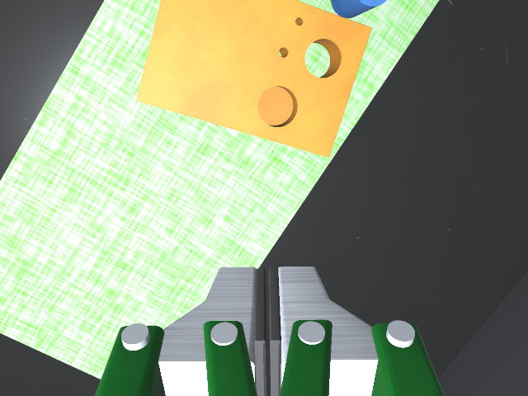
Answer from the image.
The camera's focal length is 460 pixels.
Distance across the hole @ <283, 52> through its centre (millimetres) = 8
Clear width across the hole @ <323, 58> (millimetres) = 33
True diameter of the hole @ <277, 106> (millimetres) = 36
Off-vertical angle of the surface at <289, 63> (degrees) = 90
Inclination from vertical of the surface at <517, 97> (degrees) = 90
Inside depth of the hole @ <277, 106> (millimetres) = 21
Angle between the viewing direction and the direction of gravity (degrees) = 15
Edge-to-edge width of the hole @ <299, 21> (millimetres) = 7
